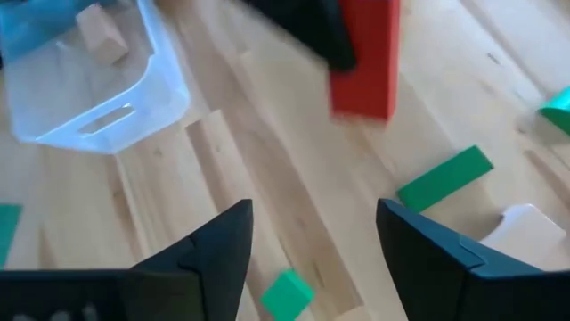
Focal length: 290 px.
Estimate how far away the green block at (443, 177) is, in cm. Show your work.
Real size ≈ 2.4 cm
Edges: (437, 167), (452, 192)
Apparent size = √((452 - 437)² + (192 - 167)²) = 29 px
Depth = focal length × real size / apparent size = 290 × 2.4 / 29 = 24.0 cm
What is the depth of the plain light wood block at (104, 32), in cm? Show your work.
Real size ≈ 4.1 cm
Edges: (86, 43), (116, 26)
Apparent size = √((116 - 86)² + (43 - 26)²) = 34 px
Depth = focal length × real size / apparent size = 290 × 4.1 / 34 = 35.0 cm
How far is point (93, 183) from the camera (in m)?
0.320
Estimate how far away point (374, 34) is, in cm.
10.9
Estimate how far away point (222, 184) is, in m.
0.290
